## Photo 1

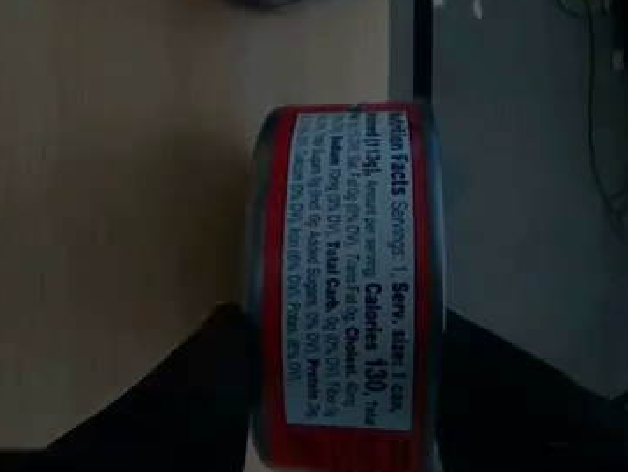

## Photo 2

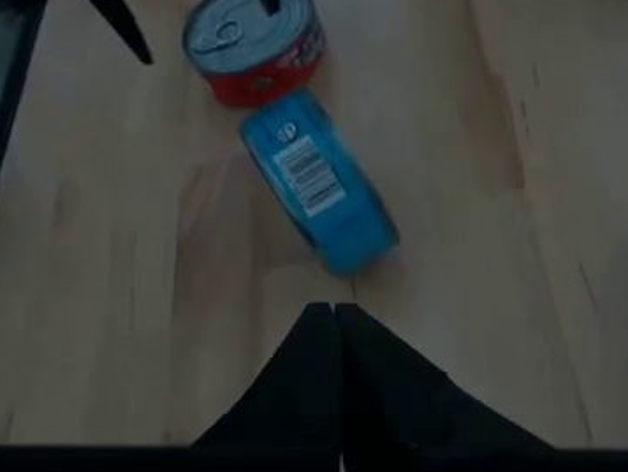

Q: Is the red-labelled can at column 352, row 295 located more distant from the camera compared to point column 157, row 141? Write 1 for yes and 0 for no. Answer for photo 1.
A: 0
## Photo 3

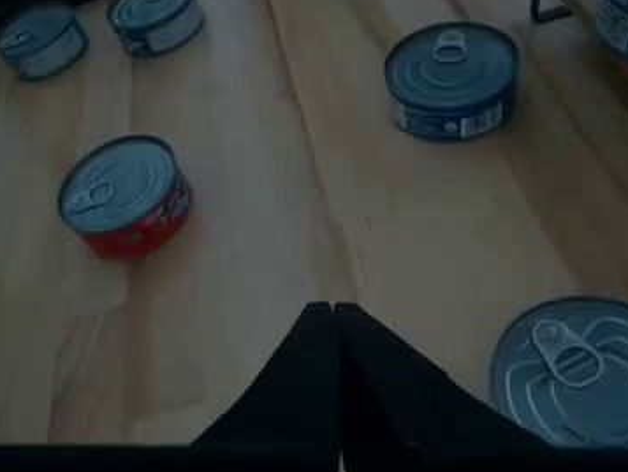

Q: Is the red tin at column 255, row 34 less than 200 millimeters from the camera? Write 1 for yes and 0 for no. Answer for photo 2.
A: 0
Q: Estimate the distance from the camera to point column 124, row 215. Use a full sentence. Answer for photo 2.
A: Point column 124, row 215 appears at a camera distance of 342 millimeters.
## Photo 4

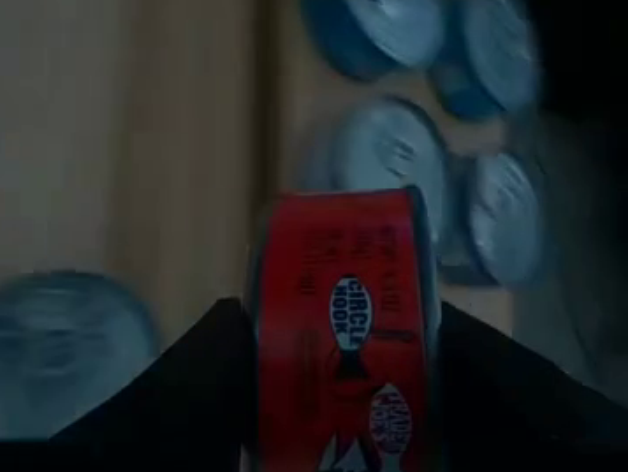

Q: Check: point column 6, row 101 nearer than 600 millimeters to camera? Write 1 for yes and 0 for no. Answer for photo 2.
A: 1
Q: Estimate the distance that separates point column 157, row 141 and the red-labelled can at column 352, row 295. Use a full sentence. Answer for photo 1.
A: The distance separating point column 157, row 141 and the red-labelled can at column 352, row 295 is roughly 79 millimeters.
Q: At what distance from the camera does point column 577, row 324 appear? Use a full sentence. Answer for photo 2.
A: Relative to the camera, point column 577, row 324 sits at a depth of 244 millimeters.
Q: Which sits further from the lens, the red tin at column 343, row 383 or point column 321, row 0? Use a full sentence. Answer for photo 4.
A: Between point column 321, row 0 and the red tin at column 343, row 383, the more distant from the lens is point column 321, row 0.
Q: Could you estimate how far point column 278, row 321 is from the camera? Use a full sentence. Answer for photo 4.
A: Seen from the camera, point column 278, row 321 lies at a depth of 89 millimeters.
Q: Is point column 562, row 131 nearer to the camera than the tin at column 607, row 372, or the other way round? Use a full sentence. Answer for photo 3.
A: Of the tin at column 607, row 372 and point column 562, row 131, nearest the camera position is the tin at column 607, row 372.
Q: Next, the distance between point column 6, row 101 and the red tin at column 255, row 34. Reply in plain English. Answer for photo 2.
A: Straight-line distance, point column 6, row 101 to the red tin at column 255, row 34: 228 millimeters.
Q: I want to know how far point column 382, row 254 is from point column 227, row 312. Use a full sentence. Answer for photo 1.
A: The direct distance between point column 382, row 254 and point column 227, row 312 works out to 28 millimeters.
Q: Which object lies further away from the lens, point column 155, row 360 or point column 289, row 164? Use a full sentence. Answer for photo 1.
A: Comparing point column 289, row 164 and point column 155, row 360, the more distant object is point column 155, row 360.
